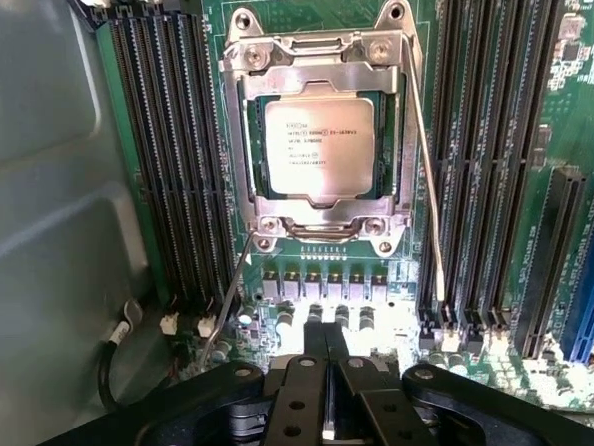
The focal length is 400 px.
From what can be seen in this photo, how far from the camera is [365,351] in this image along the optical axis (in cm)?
20.9

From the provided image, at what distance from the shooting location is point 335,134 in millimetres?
156

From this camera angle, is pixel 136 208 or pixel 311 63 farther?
pixel 136 208

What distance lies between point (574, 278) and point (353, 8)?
14.9 centimetres

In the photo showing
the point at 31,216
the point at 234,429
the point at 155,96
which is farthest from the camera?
the point at 155,96

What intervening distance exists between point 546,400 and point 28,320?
9.60 inches

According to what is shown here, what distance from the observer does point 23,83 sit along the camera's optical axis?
0.13 metres

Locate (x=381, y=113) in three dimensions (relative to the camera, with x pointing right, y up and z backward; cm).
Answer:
(3.3, 4.3, -15.4)

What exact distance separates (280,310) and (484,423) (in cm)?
13.1

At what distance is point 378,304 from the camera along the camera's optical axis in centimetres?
19.4

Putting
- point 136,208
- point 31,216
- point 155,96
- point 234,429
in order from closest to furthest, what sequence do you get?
point 234,429, point 31,216, point 155,96, point 136,208

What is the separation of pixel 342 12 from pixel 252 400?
0.13 metres

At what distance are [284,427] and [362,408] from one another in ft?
0.06

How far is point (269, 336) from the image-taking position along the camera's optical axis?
216mm

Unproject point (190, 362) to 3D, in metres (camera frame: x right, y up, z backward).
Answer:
(-0.064, -0.084, -0.234)

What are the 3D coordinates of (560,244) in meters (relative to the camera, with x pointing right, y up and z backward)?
(0.107, -0.009, -0.160)

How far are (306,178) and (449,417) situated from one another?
0.10 m

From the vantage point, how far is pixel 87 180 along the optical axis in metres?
0.16

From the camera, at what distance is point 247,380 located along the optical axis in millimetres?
98

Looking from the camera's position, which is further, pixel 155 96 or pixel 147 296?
pixel 147 296

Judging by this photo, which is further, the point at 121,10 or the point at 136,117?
the point at 136,117

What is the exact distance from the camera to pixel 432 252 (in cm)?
17.3

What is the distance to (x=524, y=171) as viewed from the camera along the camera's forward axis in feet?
0.51
